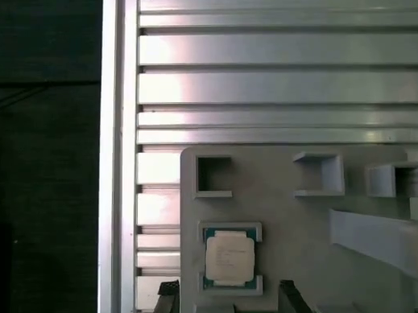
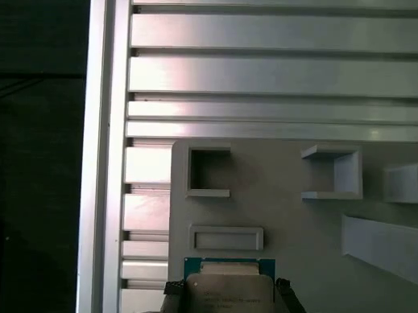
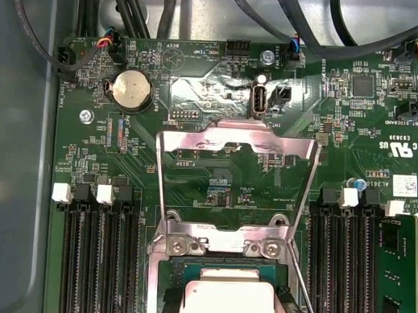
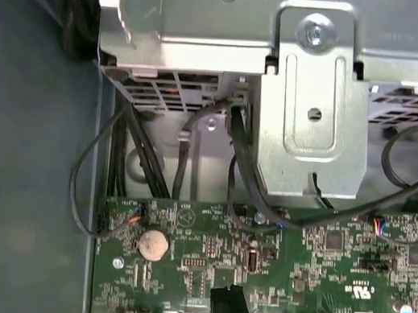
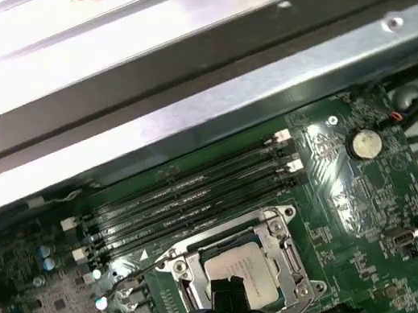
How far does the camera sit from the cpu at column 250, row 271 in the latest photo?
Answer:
approximately 206 mm
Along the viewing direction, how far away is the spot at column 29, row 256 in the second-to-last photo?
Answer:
approximately 141 mm
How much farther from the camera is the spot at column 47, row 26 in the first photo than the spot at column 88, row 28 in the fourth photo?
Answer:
1088 mm
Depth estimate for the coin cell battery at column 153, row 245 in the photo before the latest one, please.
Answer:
approximately 208 mm
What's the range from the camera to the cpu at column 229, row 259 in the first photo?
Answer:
approximately 280 mm
